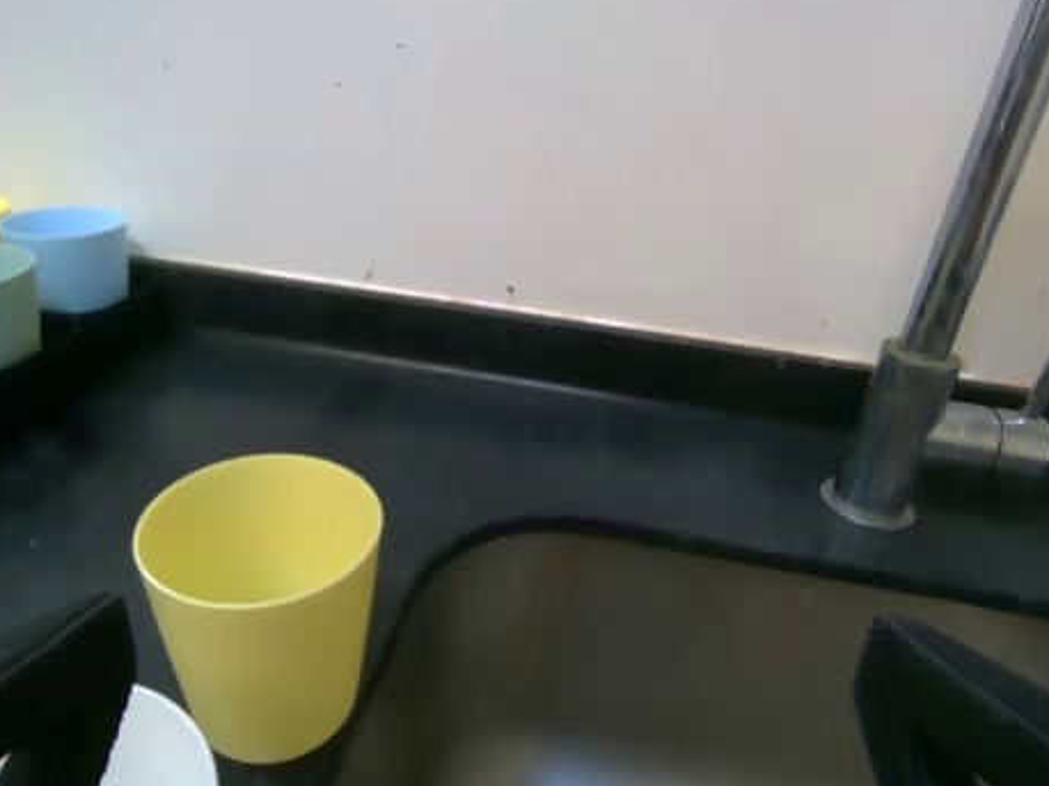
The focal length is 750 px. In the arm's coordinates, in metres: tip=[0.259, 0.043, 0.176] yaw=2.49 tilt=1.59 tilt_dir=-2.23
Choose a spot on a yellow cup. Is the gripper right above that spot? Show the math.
Yellow cup: at (259, 535)
Spot straight below the gripper: below the picture
Offset right in the picture ≈ -0.084 m
Offset up in the picture ≈ 0.140 m
Picture right, in the arm's axes = (cos(yaw), sin(yaw)) = (cos(2.49), sin(2.49)) = (-0.795, 0.606)
Picture up, in the arm's axes = (-sin(yaw), cos(yaw)) = (-0.606, -0.795)
Move = offset right × picture right + offset up × picture up = -0.084 × (-0.795, 0.606) + 0.140 × (-0.606, -0.795) = (-0.018, -0.162) m
Target = tip + move = (0.259, 0.043) + (-0.018, -0.162) = (0.241, -0.119) m
Length of the move = √((-0.018)² + (-0.162)²) = 0.163 m
Lined up (within 0.02 m)? 0.163 ≥ 0.02, so no
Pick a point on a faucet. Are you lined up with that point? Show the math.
Faucet: at (915, 425)
Spot straight below the gripper: below the picture
Offset right in the picture ≈ 0.202 m
Offset up in the picture ≈ 0.242 m
Picture right, in the arm's axes = (cos(yaw), sin(yaw)) = (cos(2.49), sin(2.49)) = (-0.795, 0.606)
Picture up, in the arm's axes = (-sin(yaw), cos(yaw)) = (-0.606, -0.795)
Move = offset right × picture right + offset up × picture up = 0.202 × (-0.795, 0.606) + 0.242 × (-0.606, -0.795) = (-0.307, -0.070) m
Target = tip + move = (0.259, 0.043) + (-0.307, -0.070) = (-0.048, -0.027) m
Length of the move = √((-0.307)² + (-0.070)²) = 0.315 m
Lined up (within 0.02 m)? 0.315 ≥ 0.02, so no
